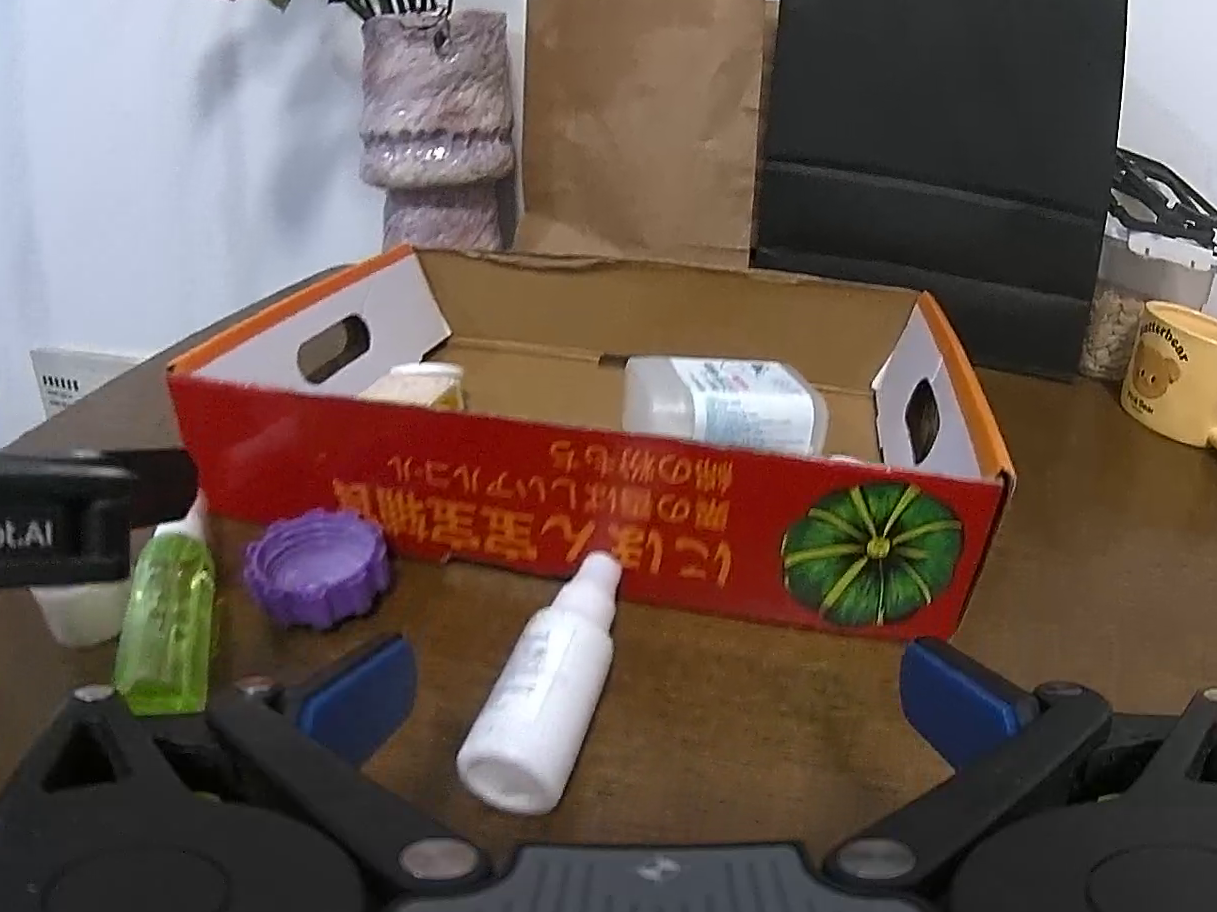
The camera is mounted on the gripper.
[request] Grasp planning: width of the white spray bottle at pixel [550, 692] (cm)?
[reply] 2.8 centimetres.
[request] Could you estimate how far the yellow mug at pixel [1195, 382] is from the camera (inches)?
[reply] 15.7 inches.
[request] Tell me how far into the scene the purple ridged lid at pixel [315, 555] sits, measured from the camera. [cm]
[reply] 25.3 centimetres.
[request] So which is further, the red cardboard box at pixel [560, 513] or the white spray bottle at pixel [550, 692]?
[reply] The red cardboard box.
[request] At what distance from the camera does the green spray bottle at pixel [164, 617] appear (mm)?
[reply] 194 millimetres.
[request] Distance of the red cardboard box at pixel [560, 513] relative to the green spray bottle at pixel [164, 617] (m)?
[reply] 0.139 metres.
